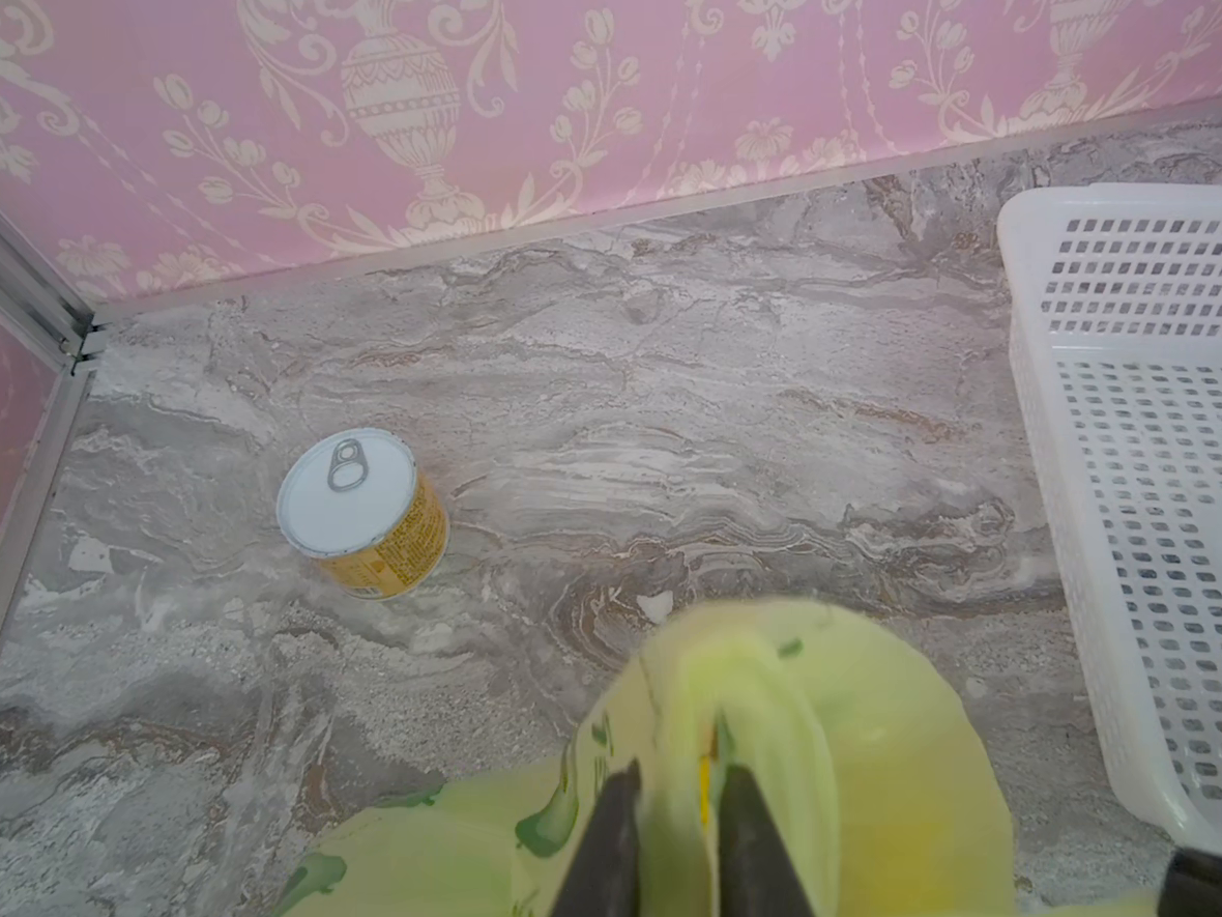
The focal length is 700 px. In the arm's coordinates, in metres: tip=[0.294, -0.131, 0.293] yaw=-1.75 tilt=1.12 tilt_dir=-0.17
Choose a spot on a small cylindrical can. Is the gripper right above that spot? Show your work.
Small cylindrical can: at (352, 494)
Spot straight below the gripper: (675, 808)
Gap right in the picture: about -0.181 m
Gap up in the picture: about 0.182 m
Picture right, in the arm's axes = (cos(yaw), sin(yaw)) = (cos(-1.75), sin(-1.75)) = (-0.178, -0.984)
Picture up, in the arm's axes = (-sin(yaw), cos(yaw)) = (0.984, -0.178)
Move = gap right * picture right + gap up * picture up = -0.181 * (-0.178, -0.984) + 0.182 * (0.984, -0.178) = (0.211, 0.146) m
Goal = tip + move = (0.294, -0.131) + (0.211, 0.146) = (0.505, 0.015) m
Length of the move = sqrt(0.211^2 + 0.146^2) = 0.257 m
Lined up (within 0.02 m)? 0.257 >= 0.02, so no
